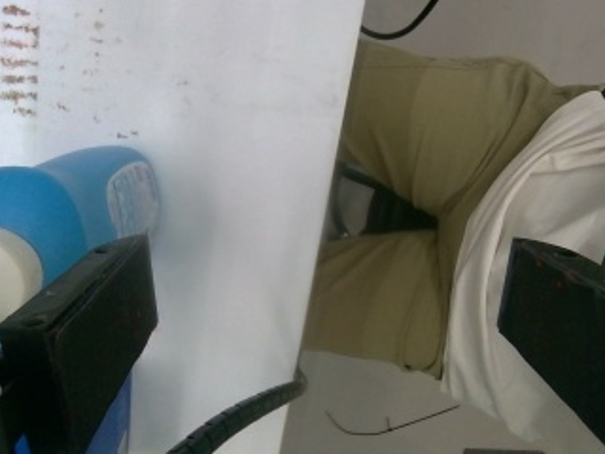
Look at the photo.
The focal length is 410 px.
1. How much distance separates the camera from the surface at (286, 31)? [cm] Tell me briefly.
From the viewpoint of this photo, the surface at (286, 31) is 29.6 centimetres away.
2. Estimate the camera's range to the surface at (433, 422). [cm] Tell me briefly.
Relative to the camera, the surface at (433, 422) sits at a depth of 122.3 centimetres.
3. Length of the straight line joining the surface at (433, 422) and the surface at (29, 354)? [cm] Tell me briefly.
As the crow flies, the surface at (433, 422) to the surface at (29, 354) is 136.1 centimetres.
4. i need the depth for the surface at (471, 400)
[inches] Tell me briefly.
The distance between the lens and the surface at (471, 400) is 20.0 inches.
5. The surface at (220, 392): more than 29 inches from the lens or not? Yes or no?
no
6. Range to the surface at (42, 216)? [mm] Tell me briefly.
The range from the camera to the surface at (42, 216) is 147 millimetres.
